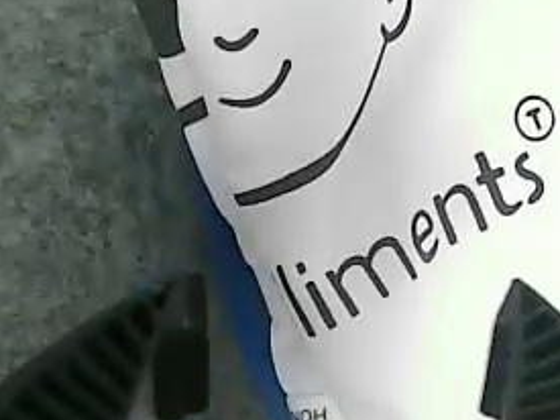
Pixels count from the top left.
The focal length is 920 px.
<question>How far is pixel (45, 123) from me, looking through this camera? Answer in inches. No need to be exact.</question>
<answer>10in</answer>
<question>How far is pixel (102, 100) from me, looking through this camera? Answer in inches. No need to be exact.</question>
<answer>10in</answer>
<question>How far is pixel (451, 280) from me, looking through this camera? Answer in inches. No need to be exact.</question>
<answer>9in</answer>
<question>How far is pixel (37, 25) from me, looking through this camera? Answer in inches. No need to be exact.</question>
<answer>10in</answer>
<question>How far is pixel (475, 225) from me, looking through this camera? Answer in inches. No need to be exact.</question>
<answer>9in</answer>
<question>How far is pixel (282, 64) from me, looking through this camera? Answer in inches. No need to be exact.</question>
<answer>9in</answer>
